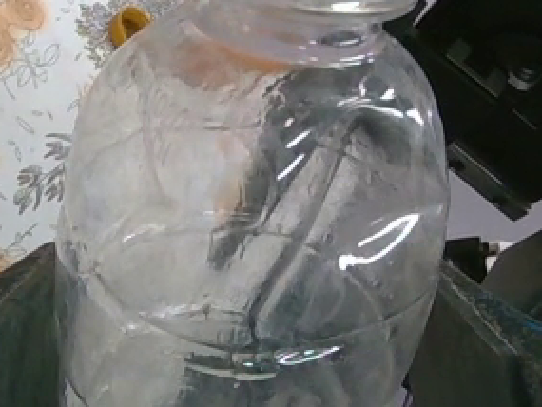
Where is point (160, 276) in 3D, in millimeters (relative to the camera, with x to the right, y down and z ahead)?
(-15, 10, 104)

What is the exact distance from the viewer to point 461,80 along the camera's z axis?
229mm

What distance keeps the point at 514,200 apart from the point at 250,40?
18.1cm

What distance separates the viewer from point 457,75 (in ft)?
0.747

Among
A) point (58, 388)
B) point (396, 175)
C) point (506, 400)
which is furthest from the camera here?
point (58, 388)

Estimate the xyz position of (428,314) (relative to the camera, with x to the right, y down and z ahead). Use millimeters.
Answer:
(26, 18, 125)

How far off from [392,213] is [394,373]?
3.0cm

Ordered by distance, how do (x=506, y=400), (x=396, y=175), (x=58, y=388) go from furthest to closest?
(x=58, y=388) → (x=396, y=175) → (x=506, y=400)

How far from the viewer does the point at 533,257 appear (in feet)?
0.778

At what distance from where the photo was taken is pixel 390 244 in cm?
11.1

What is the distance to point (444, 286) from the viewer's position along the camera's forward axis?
0.403 feet

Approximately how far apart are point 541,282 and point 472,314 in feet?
0.402

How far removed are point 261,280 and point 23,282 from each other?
41 mm

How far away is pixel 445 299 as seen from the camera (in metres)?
0.119

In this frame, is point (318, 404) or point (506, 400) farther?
point (318, 404)

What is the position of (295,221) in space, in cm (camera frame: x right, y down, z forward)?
(0.3, 0.2, 10.4)

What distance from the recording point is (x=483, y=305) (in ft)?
0.364

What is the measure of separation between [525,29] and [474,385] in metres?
0.141

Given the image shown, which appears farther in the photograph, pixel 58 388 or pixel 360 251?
pixel 58 388

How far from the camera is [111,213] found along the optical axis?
0.346ft

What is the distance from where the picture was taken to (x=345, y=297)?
0.359 ft

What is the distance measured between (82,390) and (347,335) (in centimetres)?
4.3
